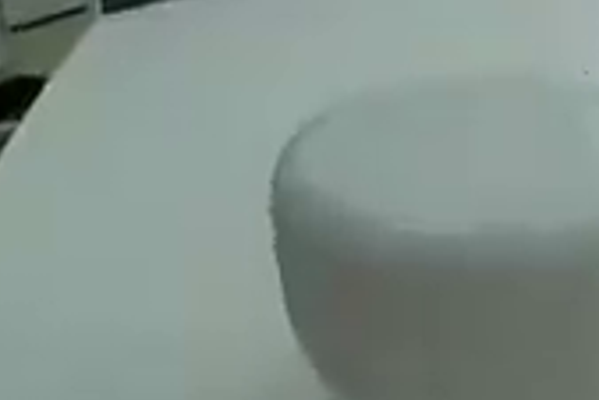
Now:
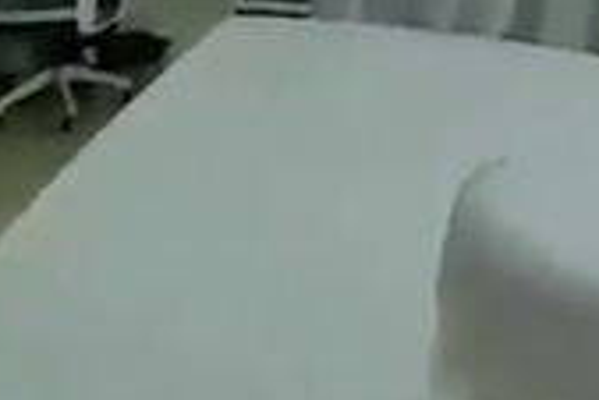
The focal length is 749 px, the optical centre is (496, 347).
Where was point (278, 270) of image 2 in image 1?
[186, 163]
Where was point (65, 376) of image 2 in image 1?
[50, 267]
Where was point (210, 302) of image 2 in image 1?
[142, 195]
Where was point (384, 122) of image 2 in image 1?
[246, 53]
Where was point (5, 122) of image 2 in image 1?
out of view
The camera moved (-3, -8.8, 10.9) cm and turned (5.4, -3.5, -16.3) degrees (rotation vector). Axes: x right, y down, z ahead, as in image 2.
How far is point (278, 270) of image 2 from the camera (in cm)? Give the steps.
Match in image 1: (186, 163)
Lens distortion: too large to triangulate
Estimated depth ≈ 37.0 cm
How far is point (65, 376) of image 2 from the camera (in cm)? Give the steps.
Match in image 1: (50, 267)
Lens distortion: too large to triangulate
Estimated depth ≈ 27.8 cm
